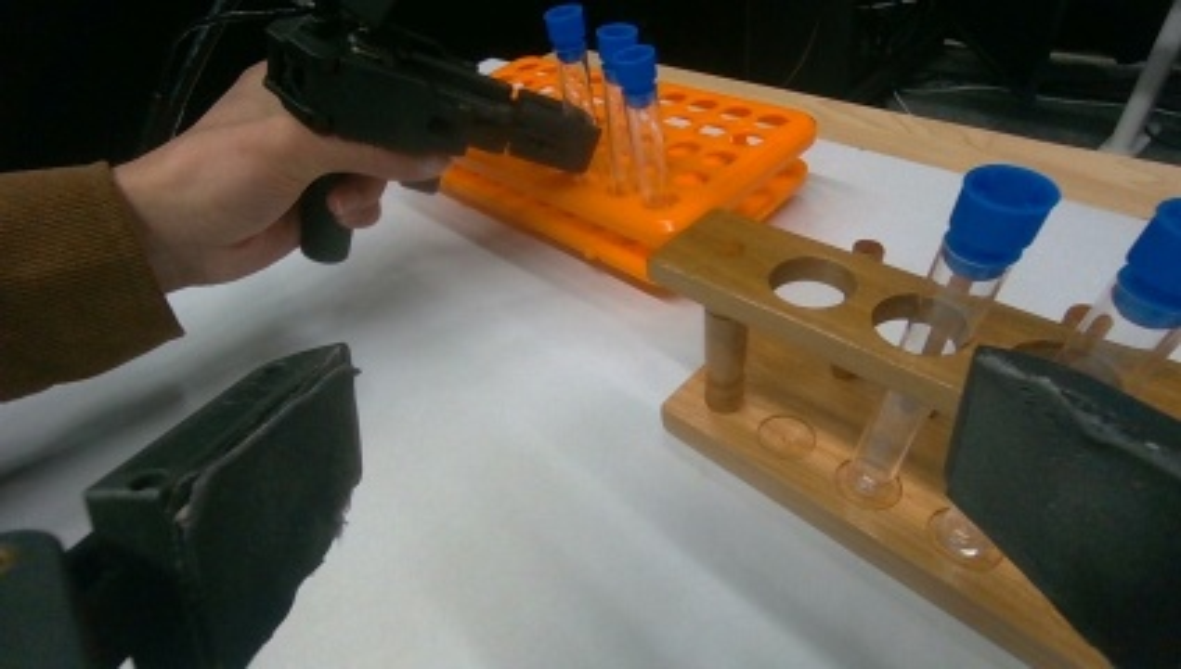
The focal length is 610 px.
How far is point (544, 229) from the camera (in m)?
0.336
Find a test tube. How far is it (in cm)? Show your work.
Position in the image: (636, 57)
Edge pixels: (633, 46), (649, 206)
Span in pixels = sqrt((649 - 633)^2 + (206 - 46)^2) = 161 px
Physical span ≈ 6.7 cm
Distance from the camera = focal length * physical span / span in pixels = 610 * 6.7 / 161 = 25.4 cm
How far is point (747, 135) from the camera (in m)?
0.314
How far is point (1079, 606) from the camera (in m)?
0.069
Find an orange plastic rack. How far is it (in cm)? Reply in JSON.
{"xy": [736, 140], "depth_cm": 31.4}
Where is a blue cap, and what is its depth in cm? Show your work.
Position in the image: (1009, 196)
Edge pixels: (958, 196), (1030, 244)
Span in pixels = sqrt((1030 - 958)^2 + (244 - 196)^2) = 87 px
Physical span ≈ 1.6 cm
Distance from the camera = focal length * physical span / span in pixels = 610 * 1.6 / 87 = 11.2 cm
